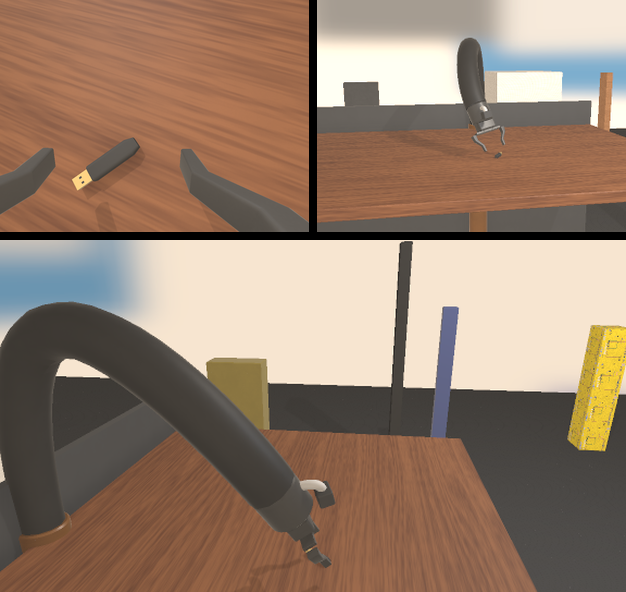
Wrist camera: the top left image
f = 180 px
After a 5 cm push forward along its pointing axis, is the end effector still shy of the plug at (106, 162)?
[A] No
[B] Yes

[A] No

